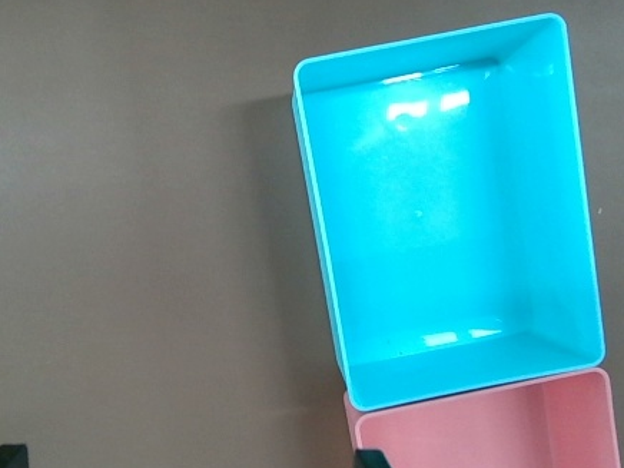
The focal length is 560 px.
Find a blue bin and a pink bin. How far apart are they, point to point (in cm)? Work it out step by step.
Blue bin: pixel (440, 139), depth: about 58.3 cm
Pink bin: pixel (517, 461), depth: about 61.7 cm
Difference across the image: about 36.8 cm
Depth difference = 61.7 - 58.3 = 3.4 cm
Straight-line distance = sqrt(difference across the image^2 + depth difference^2) = sqrt(36.8^2 + 3.4^2) = 37.0 cm
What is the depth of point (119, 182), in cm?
58.4
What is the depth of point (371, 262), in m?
0.596
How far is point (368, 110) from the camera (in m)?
0.579
